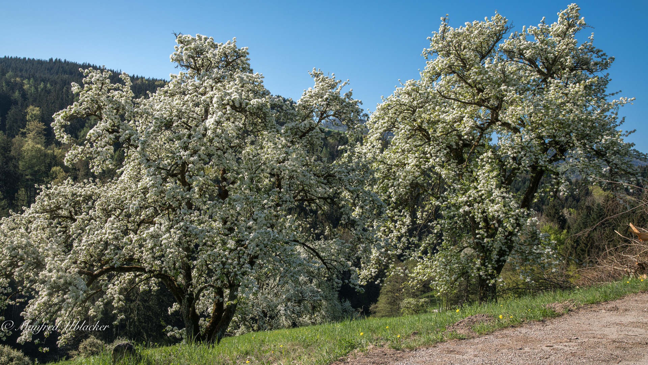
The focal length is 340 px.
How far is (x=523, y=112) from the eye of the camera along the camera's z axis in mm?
13062

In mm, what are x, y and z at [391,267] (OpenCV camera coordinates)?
(2998, 3780, 15352)

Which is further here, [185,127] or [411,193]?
[411,193]

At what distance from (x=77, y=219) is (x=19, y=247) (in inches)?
94.9

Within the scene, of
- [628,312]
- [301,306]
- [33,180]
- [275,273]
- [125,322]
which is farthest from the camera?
[33,180]

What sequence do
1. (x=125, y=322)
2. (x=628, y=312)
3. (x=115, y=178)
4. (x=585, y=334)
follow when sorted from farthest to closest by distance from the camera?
1. (x=125, y=322)
2. (x=115, y=178)
3. (x=628, y=312)
4. (x=585, y=334)

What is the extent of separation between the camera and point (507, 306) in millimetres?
8648

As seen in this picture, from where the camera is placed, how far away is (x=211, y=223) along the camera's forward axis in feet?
35.7

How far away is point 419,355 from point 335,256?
340 inches

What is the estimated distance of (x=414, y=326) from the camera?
7488 millimetres

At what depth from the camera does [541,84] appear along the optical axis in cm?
1653

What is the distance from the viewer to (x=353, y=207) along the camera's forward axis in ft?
45.2

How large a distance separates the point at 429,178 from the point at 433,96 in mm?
3784

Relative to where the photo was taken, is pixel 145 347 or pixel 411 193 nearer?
pixel 145 347

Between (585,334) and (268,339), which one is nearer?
(585,334)

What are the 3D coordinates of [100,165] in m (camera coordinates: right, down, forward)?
(-7.75, -0.58, 11.95)

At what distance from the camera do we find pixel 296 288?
107 feet

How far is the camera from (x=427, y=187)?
16.4 metres

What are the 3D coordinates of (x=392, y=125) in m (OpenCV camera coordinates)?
(3.28, -2.73, 16.55)

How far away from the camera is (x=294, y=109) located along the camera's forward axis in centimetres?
1331

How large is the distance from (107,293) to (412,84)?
14805 millimetres

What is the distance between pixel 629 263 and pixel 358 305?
68.0 m

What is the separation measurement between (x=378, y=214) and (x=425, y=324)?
750 cm
